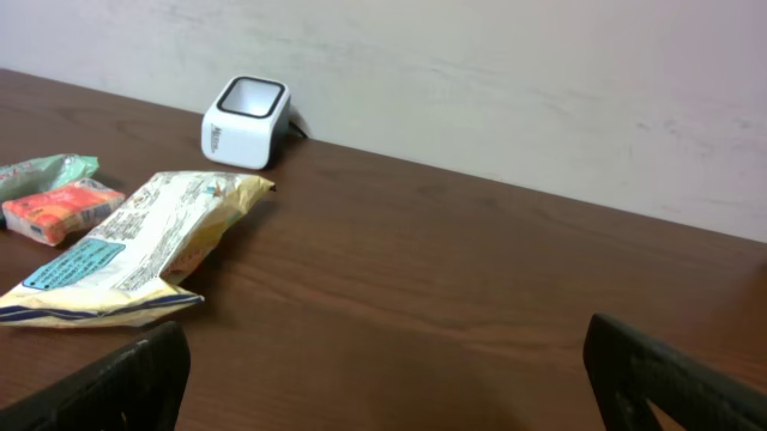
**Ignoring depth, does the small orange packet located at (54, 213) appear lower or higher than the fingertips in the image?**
In the image, the small orange packet located at (54, 213) appears higher than the fingertips.

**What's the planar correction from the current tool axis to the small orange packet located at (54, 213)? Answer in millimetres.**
The in-plane displacement from the gripper axis to the small orange packet located at (54, 213) amounts to 268 millimeters left and 59 millimeters down.

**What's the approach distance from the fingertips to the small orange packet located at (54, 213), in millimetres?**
The approach-axis offset between the TCP and the small orange packet located at (54, 213) is 213 millimeters.

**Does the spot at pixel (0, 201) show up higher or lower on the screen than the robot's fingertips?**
In the shot, the spot at pixel (0, 201) appears higher than the robot's fingertips.

